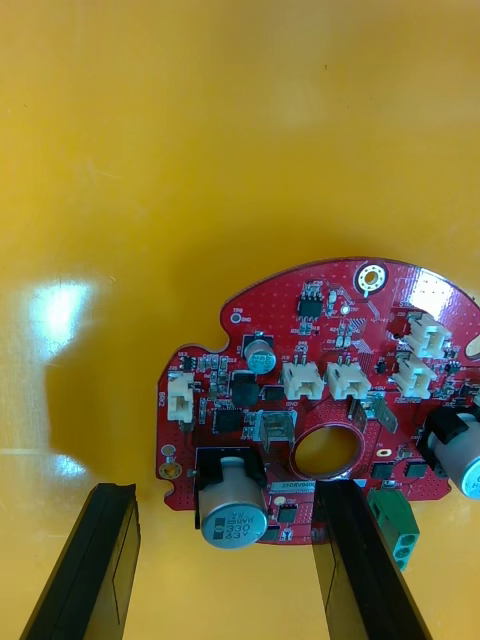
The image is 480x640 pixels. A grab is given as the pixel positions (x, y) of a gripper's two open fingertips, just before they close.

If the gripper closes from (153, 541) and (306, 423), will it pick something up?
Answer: Yes

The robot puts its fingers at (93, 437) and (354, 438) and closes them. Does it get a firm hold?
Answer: No

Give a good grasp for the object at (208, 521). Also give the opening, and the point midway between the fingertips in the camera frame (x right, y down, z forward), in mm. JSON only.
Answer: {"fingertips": [[147, 489], [301, 480]], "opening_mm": 40, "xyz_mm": [-1, 45, 100]}

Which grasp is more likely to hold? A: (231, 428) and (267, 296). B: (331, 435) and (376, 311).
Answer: B

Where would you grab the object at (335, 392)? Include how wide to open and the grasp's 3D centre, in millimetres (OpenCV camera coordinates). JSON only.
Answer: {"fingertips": [[337, 415], [361, 336]], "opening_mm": 22, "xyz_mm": [28, 16, 94]}

